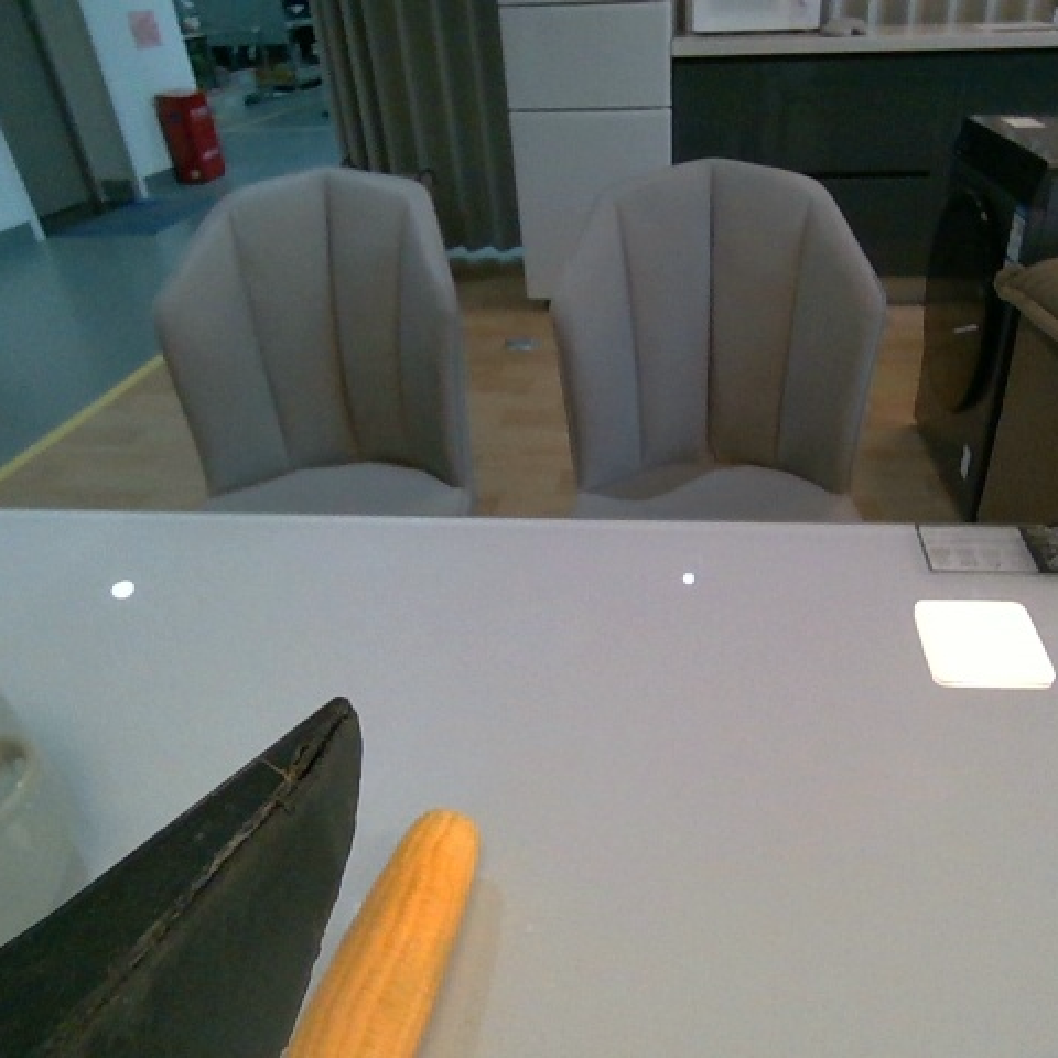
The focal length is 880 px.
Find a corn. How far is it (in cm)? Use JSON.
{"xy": [371, 1003], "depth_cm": 36.5}
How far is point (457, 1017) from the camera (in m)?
0.411
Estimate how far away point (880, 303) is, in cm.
114.9
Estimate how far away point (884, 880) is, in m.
0.489
